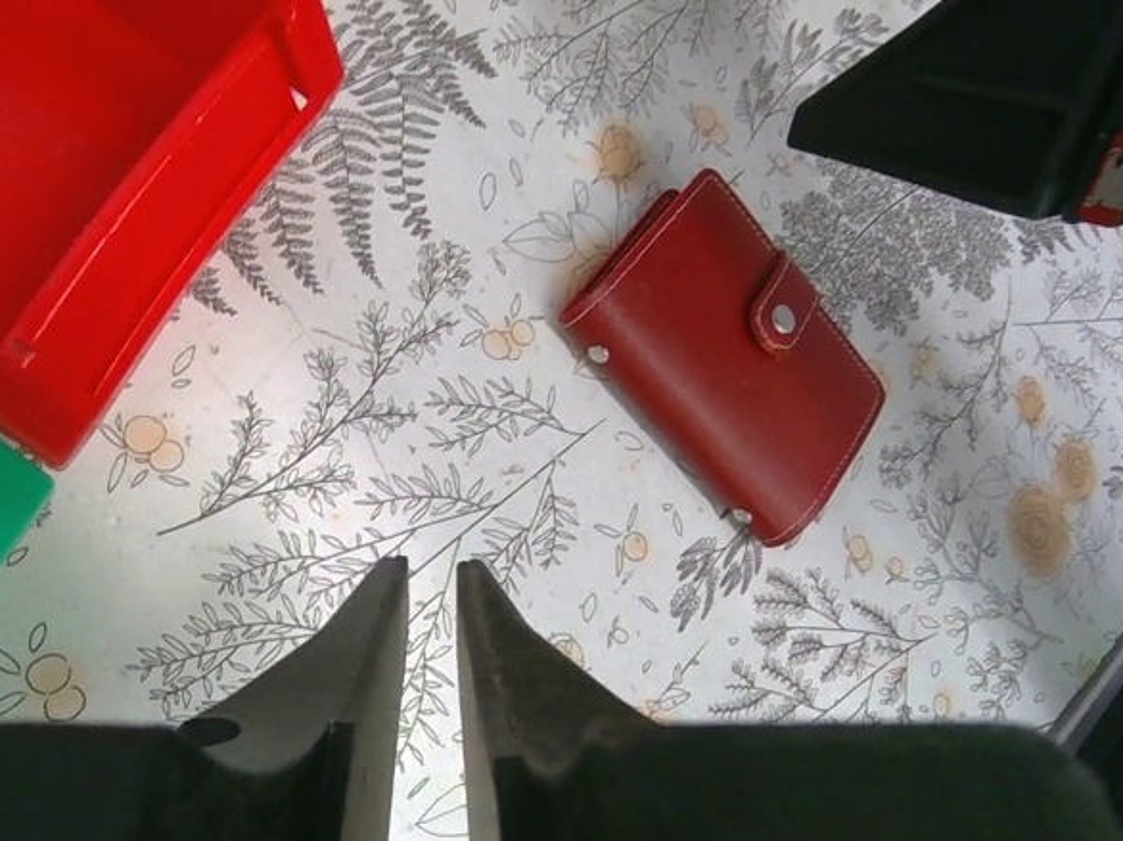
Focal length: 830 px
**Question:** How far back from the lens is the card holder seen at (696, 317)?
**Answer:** 26.1 cm

